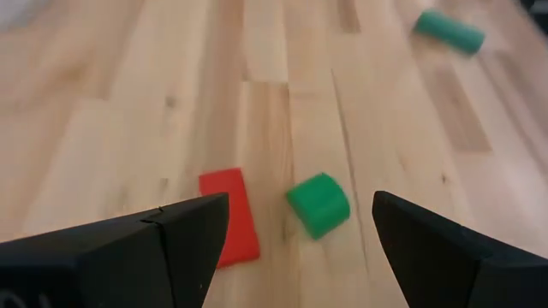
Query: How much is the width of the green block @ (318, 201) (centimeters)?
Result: 3.5 centimeters.
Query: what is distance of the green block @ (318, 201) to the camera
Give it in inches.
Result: 7.3 inches.
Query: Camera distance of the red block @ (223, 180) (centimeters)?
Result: 18.8 centimeters.
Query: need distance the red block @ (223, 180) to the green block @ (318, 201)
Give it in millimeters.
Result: 65 millimeters.
